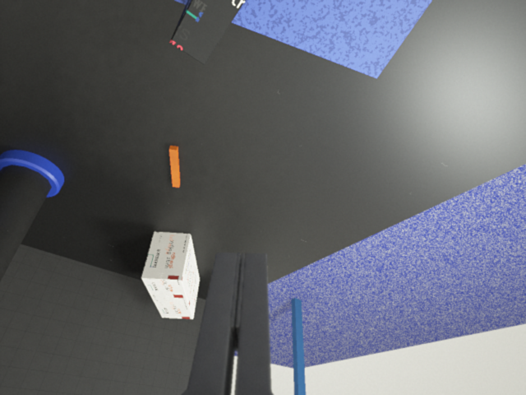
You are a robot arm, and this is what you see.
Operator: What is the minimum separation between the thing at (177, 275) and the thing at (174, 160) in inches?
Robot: 6.0in
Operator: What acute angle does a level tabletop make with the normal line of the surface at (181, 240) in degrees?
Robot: 0°
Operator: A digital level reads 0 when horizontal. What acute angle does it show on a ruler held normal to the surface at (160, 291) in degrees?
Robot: 90°
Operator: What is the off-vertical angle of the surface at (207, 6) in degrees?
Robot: 90°
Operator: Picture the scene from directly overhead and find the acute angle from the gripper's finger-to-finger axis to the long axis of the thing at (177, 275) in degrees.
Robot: 85°
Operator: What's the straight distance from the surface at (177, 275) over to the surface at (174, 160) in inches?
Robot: 9.1in
